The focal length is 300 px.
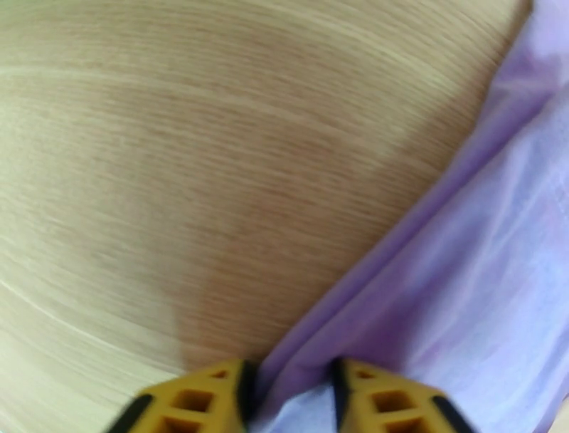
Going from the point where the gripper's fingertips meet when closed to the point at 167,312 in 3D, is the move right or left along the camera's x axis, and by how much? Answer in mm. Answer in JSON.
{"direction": "left", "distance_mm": 40}

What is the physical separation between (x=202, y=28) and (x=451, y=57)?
73mm

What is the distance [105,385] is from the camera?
9.2 centimetres

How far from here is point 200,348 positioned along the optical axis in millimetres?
88

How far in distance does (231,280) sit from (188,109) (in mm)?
48

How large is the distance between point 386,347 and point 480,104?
81 millimetres

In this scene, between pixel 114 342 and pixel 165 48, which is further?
pixel 114 342

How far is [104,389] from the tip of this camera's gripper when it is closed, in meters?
0.085

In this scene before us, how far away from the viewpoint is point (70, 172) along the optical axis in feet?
0.235

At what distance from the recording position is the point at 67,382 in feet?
0.301

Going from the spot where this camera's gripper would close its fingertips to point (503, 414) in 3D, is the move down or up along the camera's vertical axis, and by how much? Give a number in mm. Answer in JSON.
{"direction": "down", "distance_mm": 76}

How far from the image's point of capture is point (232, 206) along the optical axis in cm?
7.7

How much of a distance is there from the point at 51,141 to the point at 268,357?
100mm

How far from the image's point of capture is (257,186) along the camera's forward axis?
0.251 feet

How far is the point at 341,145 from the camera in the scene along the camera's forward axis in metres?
0.075

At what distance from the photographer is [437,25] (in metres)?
0.067

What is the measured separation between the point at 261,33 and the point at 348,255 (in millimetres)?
66

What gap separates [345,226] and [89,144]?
0.078 metres

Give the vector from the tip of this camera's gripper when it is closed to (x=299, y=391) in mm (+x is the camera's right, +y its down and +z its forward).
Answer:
(1, 2, -11)

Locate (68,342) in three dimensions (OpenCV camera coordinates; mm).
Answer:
(-89, 48, 86)

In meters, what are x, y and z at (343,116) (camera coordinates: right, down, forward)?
(0.014, -0.027, 0.073)

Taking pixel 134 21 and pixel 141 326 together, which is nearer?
pixel 134 21

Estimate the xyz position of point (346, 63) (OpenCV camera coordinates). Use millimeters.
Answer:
(15, -42, 70)

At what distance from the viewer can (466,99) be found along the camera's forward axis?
7.3cm
